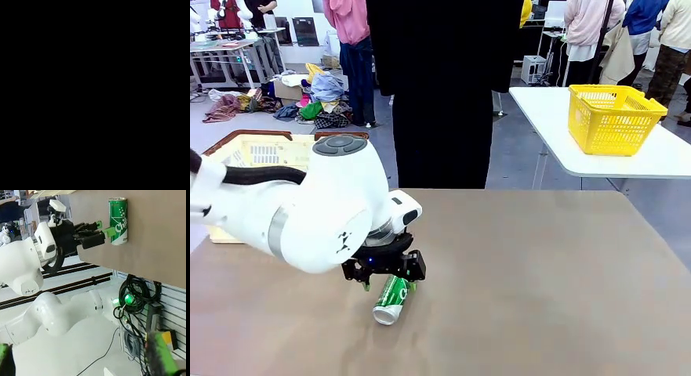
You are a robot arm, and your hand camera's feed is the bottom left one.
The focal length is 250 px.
What's the distance from my viewpoint to the can at (118, 221)? In millimeters, please. Digits only.

709

Need the can at (118, 221)'s length. In millimeters, please. Digits only.

137

To grasp the can at (118, 221), what opening width is needed? In millimeters, please. Digits only.

51

